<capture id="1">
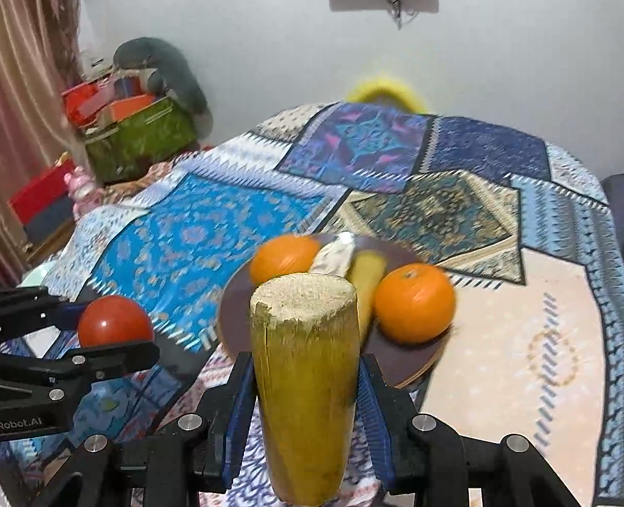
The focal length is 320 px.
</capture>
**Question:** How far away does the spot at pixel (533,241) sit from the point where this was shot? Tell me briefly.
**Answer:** About 319 mm from the camera.

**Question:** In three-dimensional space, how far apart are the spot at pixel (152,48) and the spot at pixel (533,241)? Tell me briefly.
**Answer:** 1660 mm or so.

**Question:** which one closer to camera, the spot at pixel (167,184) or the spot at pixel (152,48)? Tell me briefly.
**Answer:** The spot at pixel (167,184) sits closer.

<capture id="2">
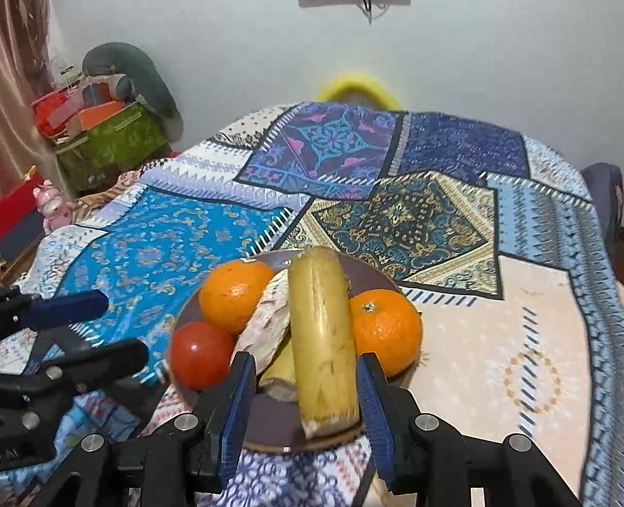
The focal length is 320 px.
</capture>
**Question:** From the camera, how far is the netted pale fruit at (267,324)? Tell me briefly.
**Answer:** That's 196 mm.

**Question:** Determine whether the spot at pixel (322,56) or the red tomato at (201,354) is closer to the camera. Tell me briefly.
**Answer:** Pretty sure it's the red tomato at (201,354).

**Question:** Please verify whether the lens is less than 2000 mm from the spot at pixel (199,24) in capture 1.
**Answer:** yes

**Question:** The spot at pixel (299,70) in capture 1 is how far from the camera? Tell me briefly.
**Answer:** Its depth is about 1227 mm.

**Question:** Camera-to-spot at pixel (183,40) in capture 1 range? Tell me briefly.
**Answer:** 1253 mm, roughly.

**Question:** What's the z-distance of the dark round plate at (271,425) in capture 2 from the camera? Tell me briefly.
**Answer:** Somewhere near 187 mm.

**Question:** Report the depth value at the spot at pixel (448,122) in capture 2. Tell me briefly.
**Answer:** Maybe 476 mm.

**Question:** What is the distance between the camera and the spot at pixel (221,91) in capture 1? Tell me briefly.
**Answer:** Estimated at 1406 mm.

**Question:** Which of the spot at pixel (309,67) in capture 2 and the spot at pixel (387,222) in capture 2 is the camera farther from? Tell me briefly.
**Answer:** The spot at pixel (309,67) in capture 2 is further away.

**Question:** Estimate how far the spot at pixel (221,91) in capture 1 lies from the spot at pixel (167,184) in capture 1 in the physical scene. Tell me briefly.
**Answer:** Straight line: 1174 mm.

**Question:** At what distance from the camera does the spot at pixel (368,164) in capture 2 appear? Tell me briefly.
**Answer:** Maybe 458 mm.

